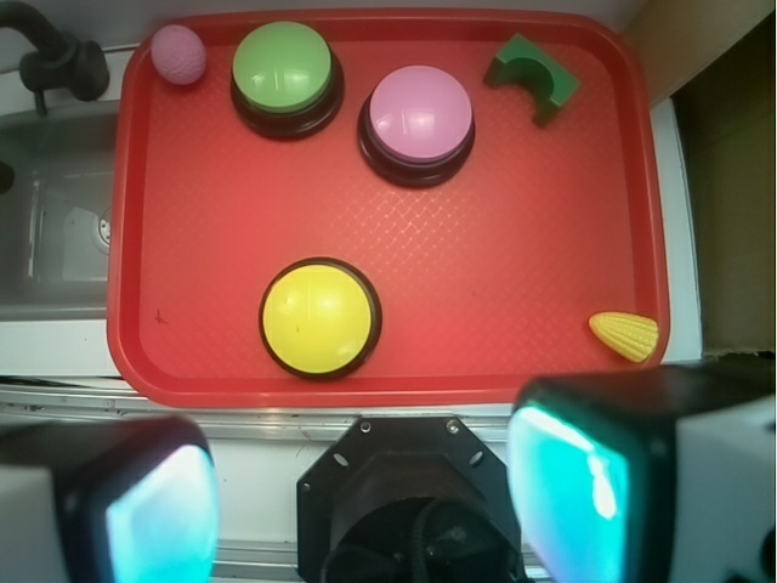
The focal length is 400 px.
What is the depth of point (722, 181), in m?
0.28
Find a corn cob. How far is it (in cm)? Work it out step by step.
Position in the image: (624, 337)
Endpoints: (588, 322), (656, 345)
Size in the image = sqrt((656 - 588)^2 + (345 - 322)^2) = 72 px
Physical size ≈ 4.9 cm
Distance from the camera = focal length * physical size / size in the image = 400 * 4.9 / 72 = 27.2 cm
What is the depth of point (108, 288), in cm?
29.0
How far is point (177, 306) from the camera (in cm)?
30.0
